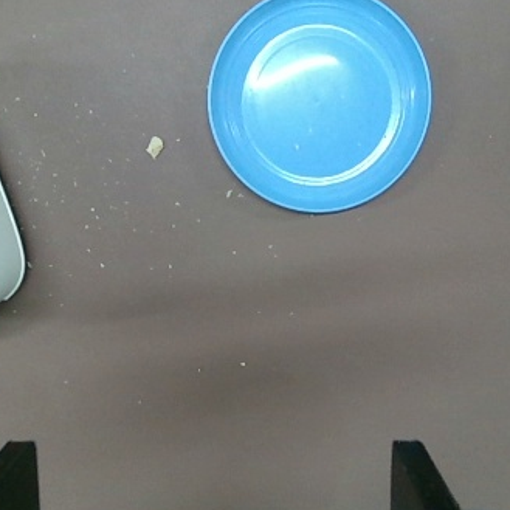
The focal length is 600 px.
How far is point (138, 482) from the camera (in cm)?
60.6
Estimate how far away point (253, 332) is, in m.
0.584
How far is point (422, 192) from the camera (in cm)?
56.5
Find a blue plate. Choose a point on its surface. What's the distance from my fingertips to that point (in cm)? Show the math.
Where the fingertips would meet: at (216, 454), depth ~ 16.4 cm
Blue plate: at (320, 89), depth ~ 54.2 cm
Ahead = object depth - fingertip depth = 54.2 - 16.4 = 37.8 cm
Right of the fingertips ~ 7.0 cm
Down from the fingertips ~ -18.7 cm
Total distance = sqrt(ahead**2 + right**2 + down**2) = sqrt(37.8**2 + 7.0**2 + (-18.7)**2) = 42.7 cm
